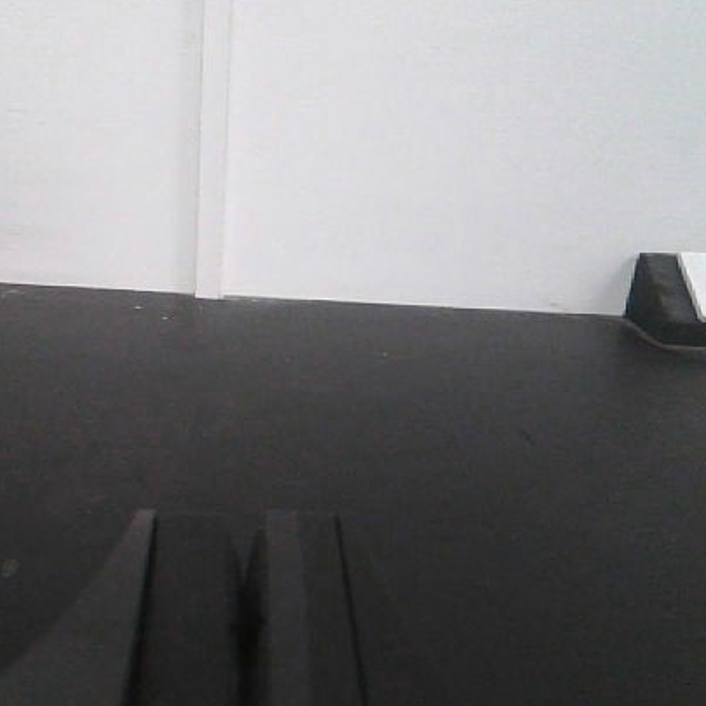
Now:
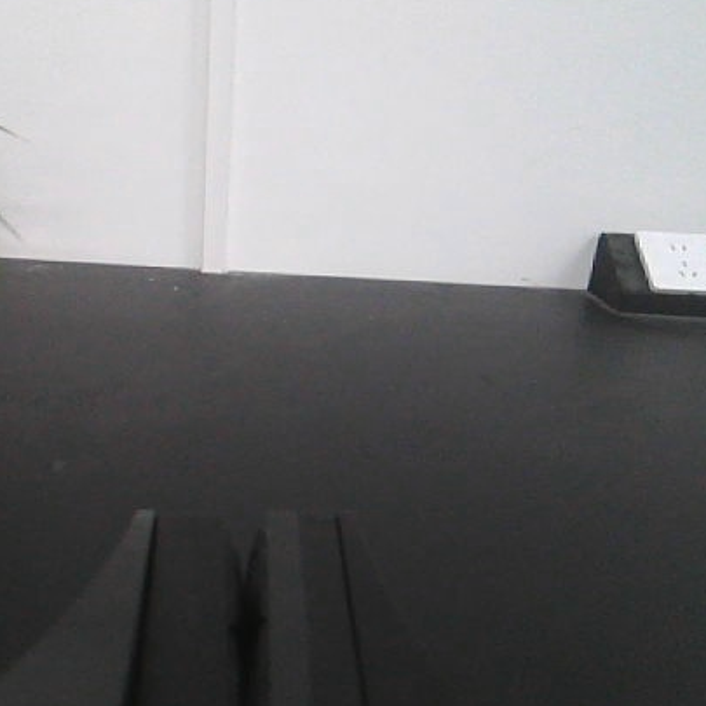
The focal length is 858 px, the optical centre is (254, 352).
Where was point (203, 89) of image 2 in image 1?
[195, 94]
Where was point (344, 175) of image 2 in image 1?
[353, 189]
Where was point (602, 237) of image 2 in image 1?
[641, 258]
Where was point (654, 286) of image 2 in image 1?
[702, 315]
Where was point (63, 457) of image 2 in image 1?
[21, 552]
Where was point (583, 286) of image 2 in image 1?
[620, 313]
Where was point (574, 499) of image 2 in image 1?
[653, 606]
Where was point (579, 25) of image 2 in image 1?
[619, 21]
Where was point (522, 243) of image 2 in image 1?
[551, 264]
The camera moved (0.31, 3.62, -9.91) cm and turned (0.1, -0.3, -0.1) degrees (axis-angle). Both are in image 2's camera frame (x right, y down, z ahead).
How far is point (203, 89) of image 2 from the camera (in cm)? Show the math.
Match in image 1: (195, 94)
Lens distortion: small
With the camera's turn undone = (195, 94) rotated by (-0.1, 0.3, 0.1) degrees = (200, 96)
Parallax in y = 96 - 89 = 7 px, too small to triangulate
Estimated depth ≈ 89.7 cm
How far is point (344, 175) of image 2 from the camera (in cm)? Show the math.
Match in image 1: (353, 189)
Lens distortion: small
With the camera's turn undone = (353, 189) rotated by (-0.1, 0.3, 0.1) degrees = (358, 191)
Parallax in y = 191 - 175 = 16 px
Pixels from centre = 191 - 352 = -161 px
Depth = (focal length * move down - pixels from centre * move ahead) / parallax = (858 * 3.62 - (-161) * (-9.91)) / 16 = (3105.96 - 1595.51) / 16 = 1510.45 / 16 = 94.4 cm
